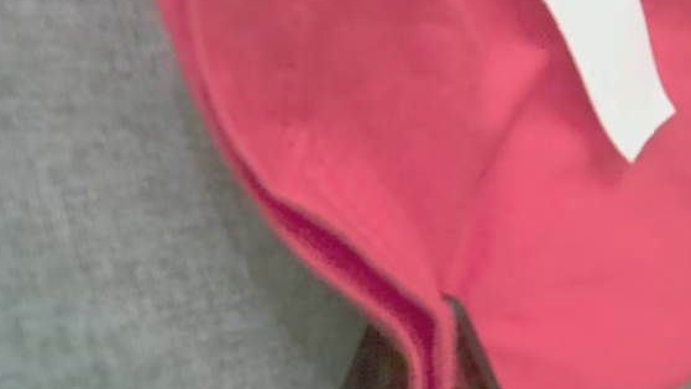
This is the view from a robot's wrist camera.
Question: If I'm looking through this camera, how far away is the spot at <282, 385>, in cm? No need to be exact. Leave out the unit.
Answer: 9

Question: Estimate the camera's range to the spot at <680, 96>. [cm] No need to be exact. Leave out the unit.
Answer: 16

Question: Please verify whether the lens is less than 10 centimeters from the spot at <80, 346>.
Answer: Yes

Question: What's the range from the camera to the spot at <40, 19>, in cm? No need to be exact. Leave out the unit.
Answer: 9

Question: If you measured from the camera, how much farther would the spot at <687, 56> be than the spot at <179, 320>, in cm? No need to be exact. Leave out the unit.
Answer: 8

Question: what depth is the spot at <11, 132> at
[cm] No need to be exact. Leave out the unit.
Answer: 8

